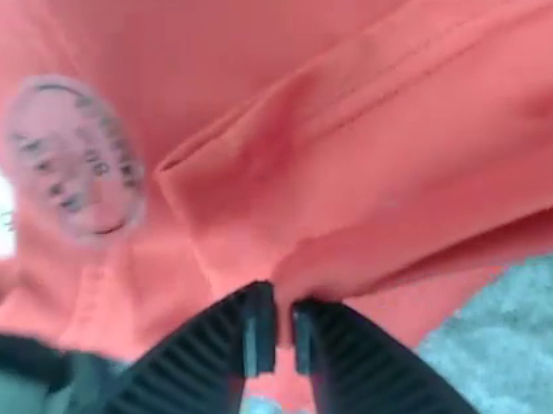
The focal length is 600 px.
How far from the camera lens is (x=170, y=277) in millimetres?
145

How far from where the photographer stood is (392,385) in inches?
3.79

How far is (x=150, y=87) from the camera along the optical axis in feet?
0.450

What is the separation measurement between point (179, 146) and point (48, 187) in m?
0.029

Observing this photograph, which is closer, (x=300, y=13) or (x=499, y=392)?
(x=300, y=13)

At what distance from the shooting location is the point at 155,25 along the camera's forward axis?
0.447ft

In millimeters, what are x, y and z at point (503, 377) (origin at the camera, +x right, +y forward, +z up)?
(64, 166, -48)

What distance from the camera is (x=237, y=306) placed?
0.119 meters

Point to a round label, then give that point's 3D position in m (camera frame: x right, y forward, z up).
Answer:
[69,156], at (-0.044, 0.131, 0.011)

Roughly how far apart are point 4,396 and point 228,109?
8.4 cm

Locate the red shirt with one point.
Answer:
[420, 83]

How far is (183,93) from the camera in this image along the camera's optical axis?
0.138m

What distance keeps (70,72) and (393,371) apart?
91 millimetres

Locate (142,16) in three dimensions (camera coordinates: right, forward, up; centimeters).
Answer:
(-3.0, 13.5, 4.3)

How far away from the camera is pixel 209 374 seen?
10.1cm

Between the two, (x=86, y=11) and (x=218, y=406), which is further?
(x=86, y=11)

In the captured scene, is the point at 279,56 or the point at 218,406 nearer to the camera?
the point at 218,406

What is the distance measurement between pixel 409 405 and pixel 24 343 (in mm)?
103

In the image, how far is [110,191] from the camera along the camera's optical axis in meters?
0.134
